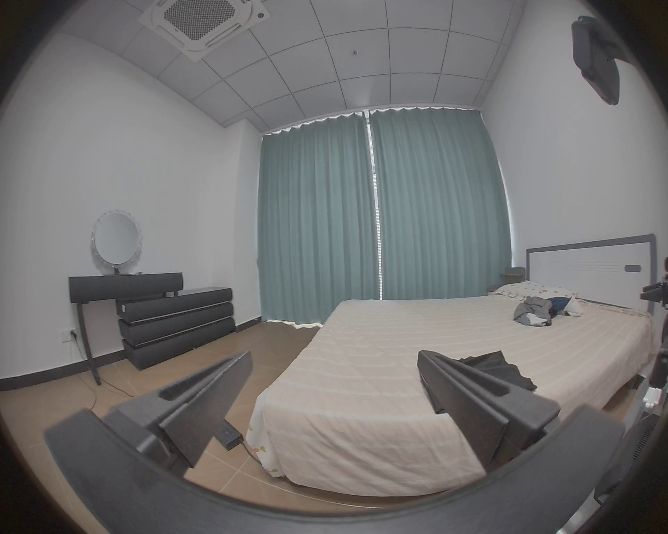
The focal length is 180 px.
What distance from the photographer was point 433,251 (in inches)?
74.08

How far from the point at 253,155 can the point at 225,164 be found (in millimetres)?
450

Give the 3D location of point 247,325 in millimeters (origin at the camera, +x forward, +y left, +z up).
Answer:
(2146, 1104, -763)

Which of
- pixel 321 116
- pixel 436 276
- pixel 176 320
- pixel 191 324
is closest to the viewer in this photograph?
pixel 176 320

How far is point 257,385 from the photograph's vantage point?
1011 mm

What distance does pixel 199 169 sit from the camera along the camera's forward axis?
1.772m

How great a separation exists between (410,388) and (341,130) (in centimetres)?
277.2

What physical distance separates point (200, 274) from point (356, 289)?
190.0 cm

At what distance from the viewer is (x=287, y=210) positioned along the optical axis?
230.3cm

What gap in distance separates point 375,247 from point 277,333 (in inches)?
60.66

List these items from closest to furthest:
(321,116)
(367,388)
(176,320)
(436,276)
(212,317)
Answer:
(367,388)
(176,320)
(212,317)
(436,276)
(321,116)

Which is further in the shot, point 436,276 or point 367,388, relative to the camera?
point 436,276

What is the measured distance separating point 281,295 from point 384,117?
110.49 inches

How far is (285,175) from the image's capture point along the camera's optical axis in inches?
90.95

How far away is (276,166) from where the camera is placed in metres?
2.342

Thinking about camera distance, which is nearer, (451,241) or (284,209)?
(451,241)

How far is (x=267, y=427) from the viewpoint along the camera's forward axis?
14.26 inches

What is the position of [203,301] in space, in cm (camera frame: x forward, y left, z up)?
(159.7, 133.1, -35.9)

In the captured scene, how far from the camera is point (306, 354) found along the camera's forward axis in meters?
0.633

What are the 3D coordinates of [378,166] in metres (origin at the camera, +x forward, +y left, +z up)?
(1.993, -0.552, 1.231)

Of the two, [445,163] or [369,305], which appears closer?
[369,305]

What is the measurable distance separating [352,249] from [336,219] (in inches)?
16.44

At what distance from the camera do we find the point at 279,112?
1.960m
